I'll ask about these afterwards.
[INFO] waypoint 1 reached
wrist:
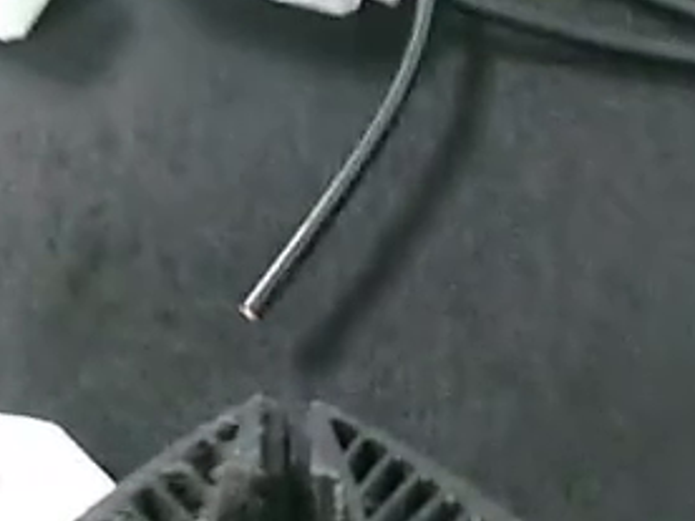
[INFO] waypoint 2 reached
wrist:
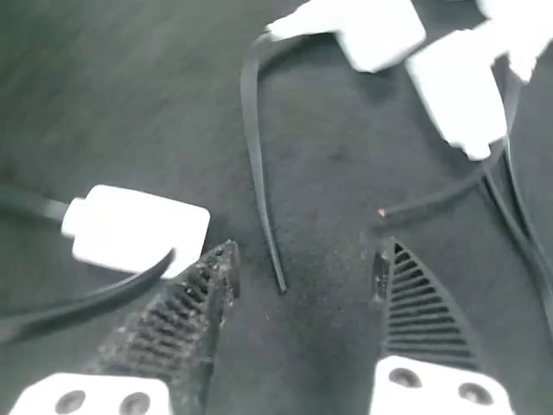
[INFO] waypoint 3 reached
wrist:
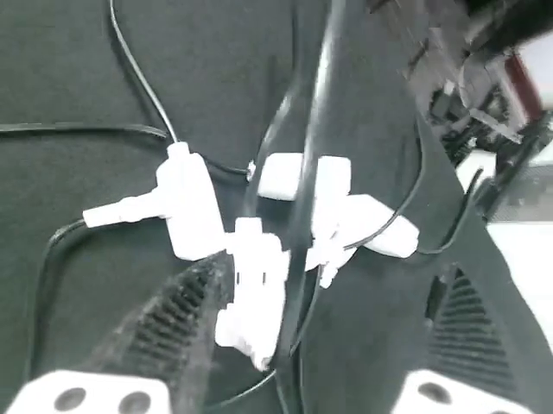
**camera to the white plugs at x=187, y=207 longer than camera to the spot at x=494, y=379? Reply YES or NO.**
YES

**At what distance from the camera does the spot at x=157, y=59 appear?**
It's 0.214 metres away.

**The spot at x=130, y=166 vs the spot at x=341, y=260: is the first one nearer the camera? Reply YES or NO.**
YES

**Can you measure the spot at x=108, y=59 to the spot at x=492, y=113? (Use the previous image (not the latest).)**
I'd say 0.190 metres.

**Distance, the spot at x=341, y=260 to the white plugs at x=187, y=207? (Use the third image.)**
Looks like 0.104 metres.

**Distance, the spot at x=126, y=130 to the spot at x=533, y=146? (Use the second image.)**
Looks like 0.229 metres.

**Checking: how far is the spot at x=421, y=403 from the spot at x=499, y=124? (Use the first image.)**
They're about 0.051 metres apart.

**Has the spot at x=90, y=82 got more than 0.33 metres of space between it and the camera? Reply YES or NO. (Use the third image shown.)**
NO

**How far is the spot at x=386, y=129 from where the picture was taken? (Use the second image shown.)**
The spot at x=386, y=129 sits about 0.214 metres away.

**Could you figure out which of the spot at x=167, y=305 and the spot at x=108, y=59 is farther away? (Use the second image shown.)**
Farther: the spot at x=108, y=59

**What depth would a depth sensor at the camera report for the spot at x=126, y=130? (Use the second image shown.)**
Its depth is about 0.184 metres.

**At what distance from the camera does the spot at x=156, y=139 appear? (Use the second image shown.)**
I'd say 0.187 metres.

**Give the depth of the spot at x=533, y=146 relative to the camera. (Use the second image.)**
The camera is 0.234 metres from the spot at x=533, y=146.

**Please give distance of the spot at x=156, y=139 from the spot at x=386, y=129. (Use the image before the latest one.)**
It comes to 0.121 metres.

